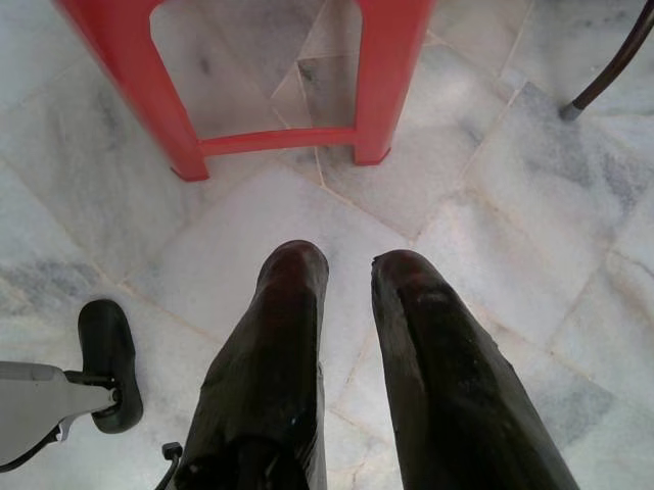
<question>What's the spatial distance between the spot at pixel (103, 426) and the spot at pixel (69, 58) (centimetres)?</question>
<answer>55.1 centimetres</answer>
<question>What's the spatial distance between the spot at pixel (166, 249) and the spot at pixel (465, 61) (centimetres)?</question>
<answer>56.1 centimetres</answer>
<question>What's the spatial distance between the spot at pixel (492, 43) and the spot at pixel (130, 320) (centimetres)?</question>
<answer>72.0 centimetres</answer>
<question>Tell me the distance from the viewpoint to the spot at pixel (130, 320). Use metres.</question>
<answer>0.610 metres</answer>
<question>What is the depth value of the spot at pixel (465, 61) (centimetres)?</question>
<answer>65.4 centimetres</answer>
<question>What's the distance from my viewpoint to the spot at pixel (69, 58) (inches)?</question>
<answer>24.8 inches</answer>
